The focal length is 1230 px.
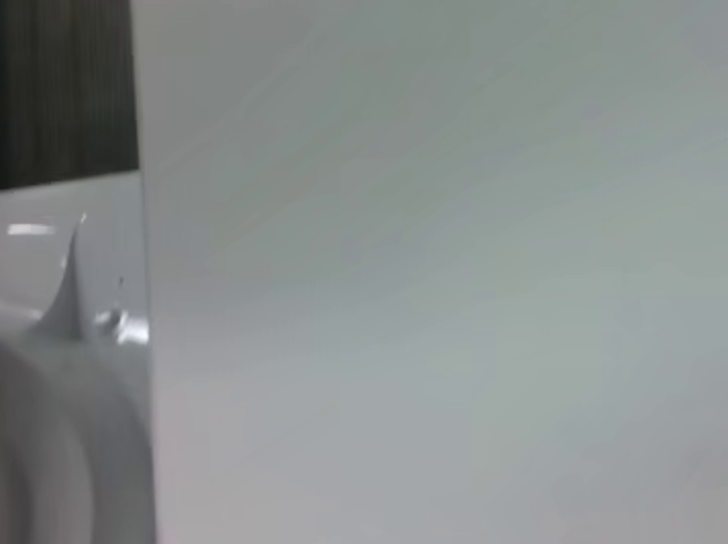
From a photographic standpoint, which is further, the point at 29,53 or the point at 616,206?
the point at 29,53

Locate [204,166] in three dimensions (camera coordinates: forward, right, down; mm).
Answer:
(236, -30, -20)

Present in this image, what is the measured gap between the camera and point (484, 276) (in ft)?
0.722

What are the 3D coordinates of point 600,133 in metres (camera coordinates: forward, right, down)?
(0.218, 0.042, -0.025)

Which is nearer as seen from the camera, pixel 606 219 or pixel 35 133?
pixel 606 219

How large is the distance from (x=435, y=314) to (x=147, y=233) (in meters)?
0.057

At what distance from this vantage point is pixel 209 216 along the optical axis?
0.235 meters

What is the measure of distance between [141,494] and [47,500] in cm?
6.9

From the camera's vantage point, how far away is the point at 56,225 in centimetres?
83.4

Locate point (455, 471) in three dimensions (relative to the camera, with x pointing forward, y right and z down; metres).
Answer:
(0.217, 0.016, 0.035)

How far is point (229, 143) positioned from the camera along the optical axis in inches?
9.27

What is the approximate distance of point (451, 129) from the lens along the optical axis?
225 millimetres

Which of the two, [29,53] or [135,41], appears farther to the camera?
[29,53]

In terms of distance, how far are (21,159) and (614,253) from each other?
94.9 centimetres

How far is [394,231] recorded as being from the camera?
22.5 cm

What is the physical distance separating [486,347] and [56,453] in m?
0.529

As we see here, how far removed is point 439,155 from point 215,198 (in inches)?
1.70

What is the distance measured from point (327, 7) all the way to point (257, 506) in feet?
0.305

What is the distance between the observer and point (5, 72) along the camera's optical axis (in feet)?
3.652

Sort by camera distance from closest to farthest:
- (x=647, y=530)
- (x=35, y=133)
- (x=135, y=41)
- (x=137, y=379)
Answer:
(x=647, y=530) → (x=135, y=41) → (x=137, y=379) → (x=35, y=133)

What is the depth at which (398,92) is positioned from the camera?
228mm

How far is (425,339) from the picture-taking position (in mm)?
222

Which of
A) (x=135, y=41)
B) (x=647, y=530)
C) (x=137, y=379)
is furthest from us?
(x=137, y=379)
